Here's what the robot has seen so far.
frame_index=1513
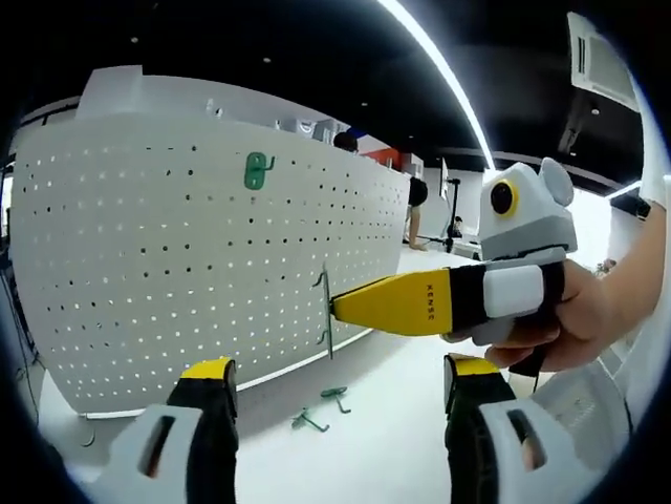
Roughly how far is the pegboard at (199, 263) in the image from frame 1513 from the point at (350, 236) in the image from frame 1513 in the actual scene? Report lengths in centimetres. 24.6 cm
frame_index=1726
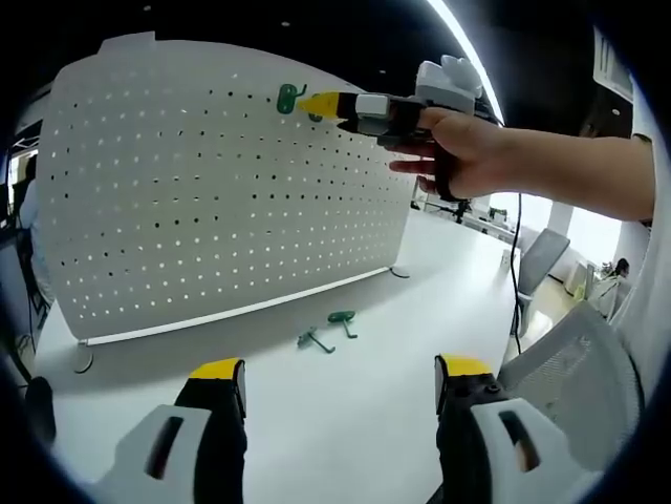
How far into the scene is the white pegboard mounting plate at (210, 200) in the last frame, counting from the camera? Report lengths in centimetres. 22.8 cm
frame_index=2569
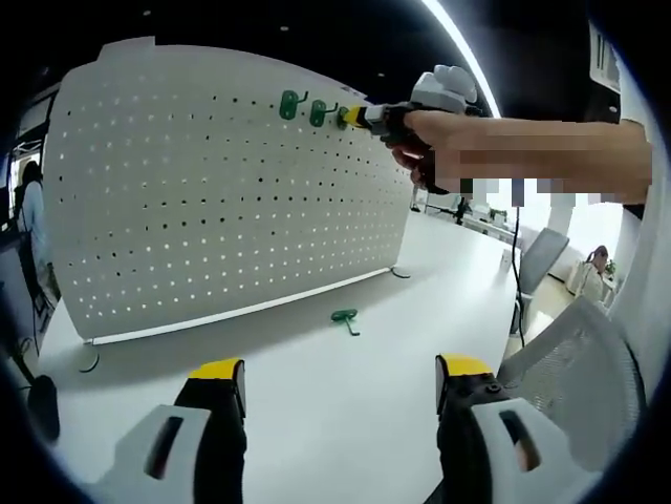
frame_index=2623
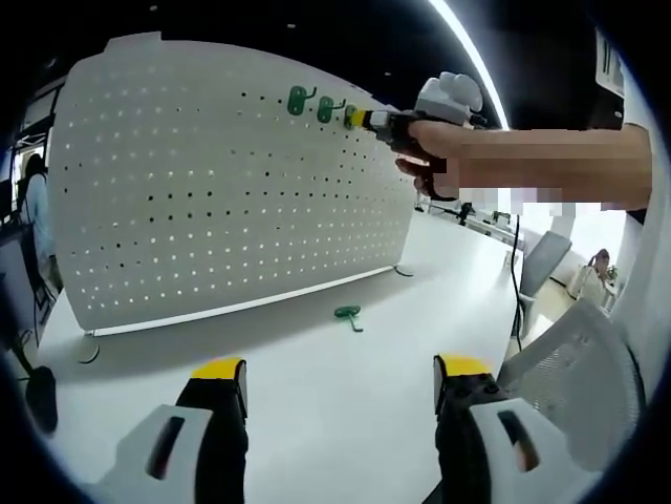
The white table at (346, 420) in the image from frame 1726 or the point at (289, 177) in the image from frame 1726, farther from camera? the point at (289, 177) in the image from frame 1726
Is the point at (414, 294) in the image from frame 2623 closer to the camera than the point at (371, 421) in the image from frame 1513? no
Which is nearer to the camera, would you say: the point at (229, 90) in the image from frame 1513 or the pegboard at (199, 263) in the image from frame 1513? the pegboard at (199, 263) in the image from frame 1513
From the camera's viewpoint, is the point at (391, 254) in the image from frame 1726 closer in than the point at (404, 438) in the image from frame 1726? no
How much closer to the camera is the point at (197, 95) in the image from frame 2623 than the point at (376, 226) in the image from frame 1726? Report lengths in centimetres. 30.7 cm
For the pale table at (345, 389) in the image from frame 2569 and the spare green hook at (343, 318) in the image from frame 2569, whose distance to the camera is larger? the spare green hook
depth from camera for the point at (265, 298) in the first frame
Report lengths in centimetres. 28.8 cm
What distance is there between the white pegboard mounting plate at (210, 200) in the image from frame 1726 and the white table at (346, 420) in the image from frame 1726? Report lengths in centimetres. 29.3 cm
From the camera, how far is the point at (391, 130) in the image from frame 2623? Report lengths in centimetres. 24.2 cm
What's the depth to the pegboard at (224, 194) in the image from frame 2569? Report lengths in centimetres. 24.6 cm
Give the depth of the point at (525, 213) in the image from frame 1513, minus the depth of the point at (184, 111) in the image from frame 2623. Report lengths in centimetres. -6.2 cm
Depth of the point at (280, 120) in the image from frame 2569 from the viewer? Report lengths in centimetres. 25.1 cm
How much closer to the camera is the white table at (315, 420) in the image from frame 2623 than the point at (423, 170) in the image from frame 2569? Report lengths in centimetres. 6.7 cm
